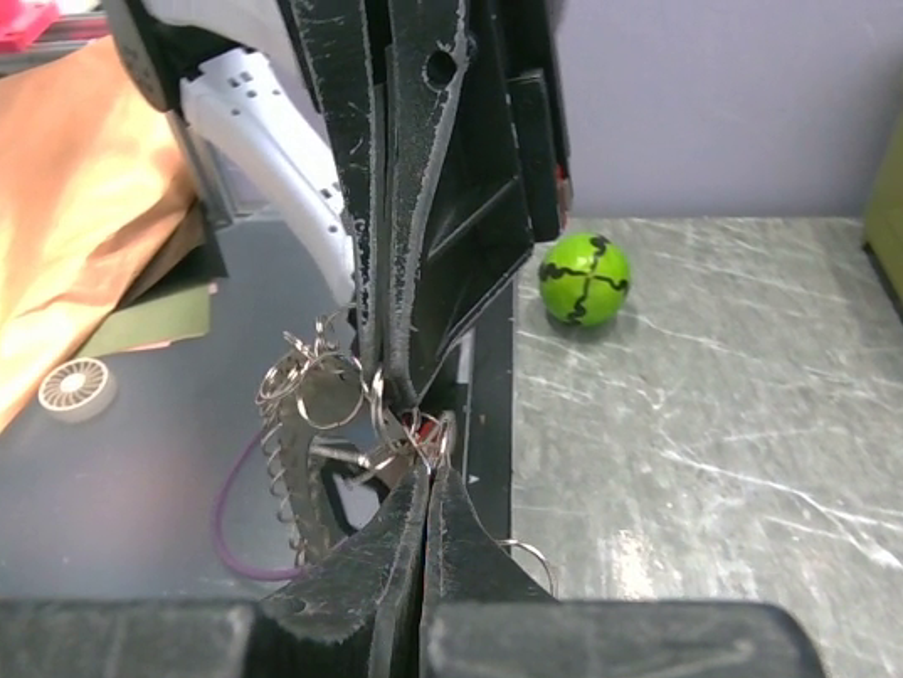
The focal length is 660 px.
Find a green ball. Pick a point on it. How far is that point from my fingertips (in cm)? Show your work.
Where the fingertips would meet: at (431, 482), depth ≈ 14.9 cm
Green ball: at (582, 270), depth ≈ 56.1 cm
Forward = object depth − fingertip depth = 56.1 − 14.9 = 41.2 cm
Right of the fingertips ≈ 11.4 cm
Down from the fingertips ≈ -12.9 cm
Straight-line distance = √(forward² + right² + down²) = √(41.2² + 11.4² + (-12.9)²) = 44.7 cm
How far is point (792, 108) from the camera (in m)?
0.65
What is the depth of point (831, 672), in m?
0.42
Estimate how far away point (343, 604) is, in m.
0.08
